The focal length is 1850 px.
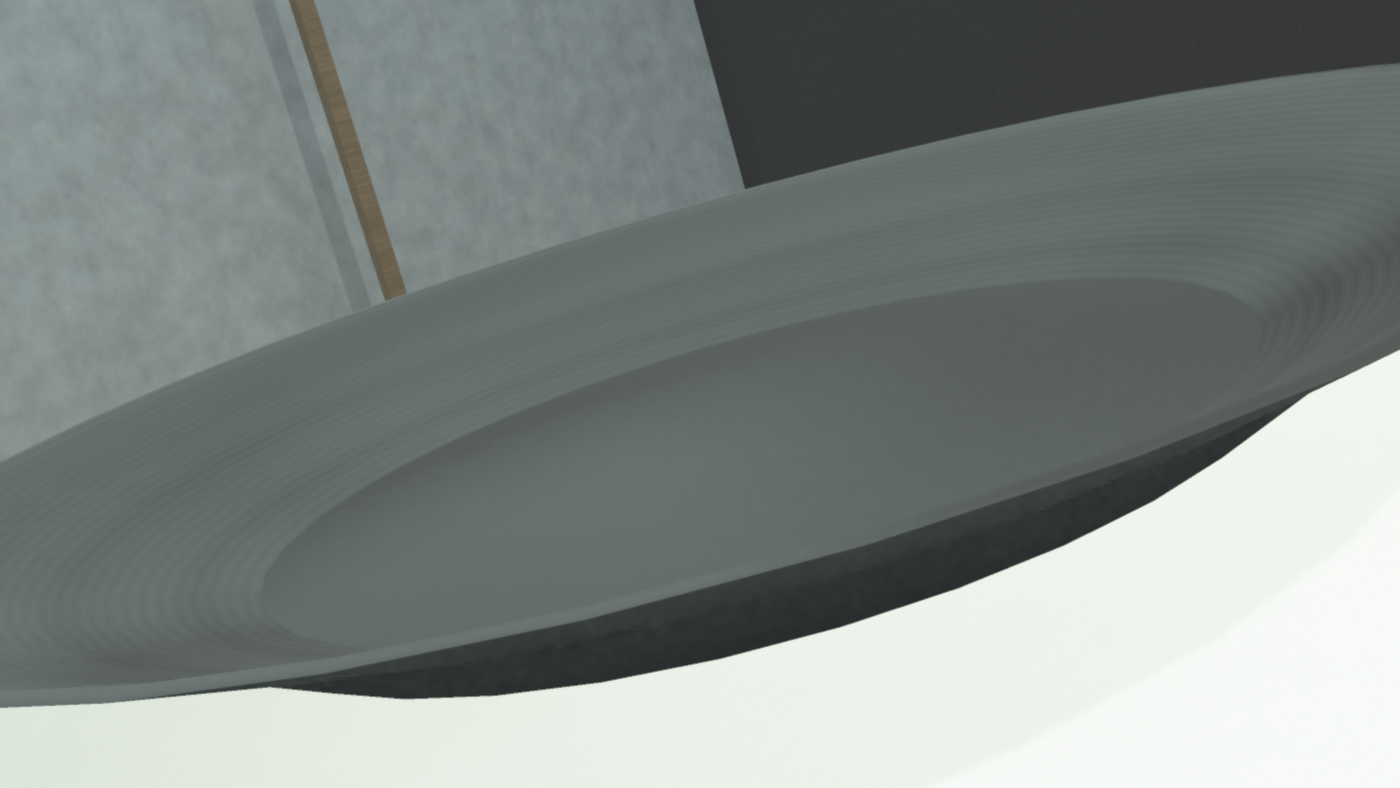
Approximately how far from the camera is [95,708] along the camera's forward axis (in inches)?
8.31

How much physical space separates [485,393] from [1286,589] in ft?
0.544

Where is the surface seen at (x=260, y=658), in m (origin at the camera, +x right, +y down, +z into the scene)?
(-0.044, 0.026, 0.184)

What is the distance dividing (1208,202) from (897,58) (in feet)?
13.105

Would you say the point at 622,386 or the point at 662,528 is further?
the point at 622,386

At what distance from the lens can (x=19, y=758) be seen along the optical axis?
201mm

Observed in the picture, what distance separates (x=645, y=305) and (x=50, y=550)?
4.43 inches

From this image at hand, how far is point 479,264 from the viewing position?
12.767 feet

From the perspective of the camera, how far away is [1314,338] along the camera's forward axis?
19.3cm

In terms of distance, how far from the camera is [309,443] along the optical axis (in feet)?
0.917

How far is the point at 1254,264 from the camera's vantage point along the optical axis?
0.238 metres

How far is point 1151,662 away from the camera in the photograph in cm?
14.4

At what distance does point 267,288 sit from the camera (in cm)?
348.4

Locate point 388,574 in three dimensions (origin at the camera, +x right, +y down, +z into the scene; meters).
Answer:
(-0.036, 0.021, 0.216)

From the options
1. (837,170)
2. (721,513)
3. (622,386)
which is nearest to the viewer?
(721,513)

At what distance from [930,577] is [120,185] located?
3295 millimetres

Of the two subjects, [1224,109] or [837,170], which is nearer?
[1224,109]

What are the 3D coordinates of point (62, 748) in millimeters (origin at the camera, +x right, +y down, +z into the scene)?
(-69, 38, 200)

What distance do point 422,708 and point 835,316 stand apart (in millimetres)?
129

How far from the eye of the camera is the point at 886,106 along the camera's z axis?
4236 mm

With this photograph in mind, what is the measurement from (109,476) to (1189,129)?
170mm

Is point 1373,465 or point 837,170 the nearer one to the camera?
point 1373,465

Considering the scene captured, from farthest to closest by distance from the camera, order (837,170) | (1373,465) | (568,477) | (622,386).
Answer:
(837,170), (622,386), (568,477), (1373,465)
